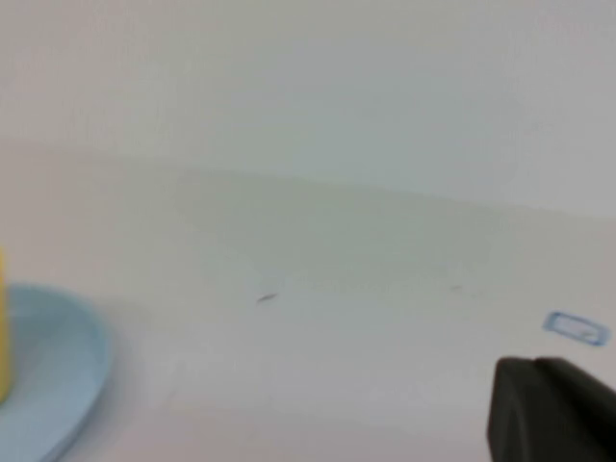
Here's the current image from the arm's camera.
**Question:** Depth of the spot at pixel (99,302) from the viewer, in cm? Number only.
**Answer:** 40.8

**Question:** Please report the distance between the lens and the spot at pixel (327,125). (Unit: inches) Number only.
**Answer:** 22.1

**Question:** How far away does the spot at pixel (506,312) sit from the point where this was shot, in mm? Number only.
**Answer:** 415

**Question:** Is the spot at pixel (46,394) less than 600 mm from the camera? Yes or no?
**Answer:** Yes.

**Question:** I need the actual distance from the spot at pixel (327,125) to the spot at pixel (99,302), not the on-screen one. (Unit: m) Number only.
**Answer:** 0.274

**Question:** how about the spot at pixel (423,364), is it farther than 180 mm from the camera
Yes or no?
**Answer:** Yes.

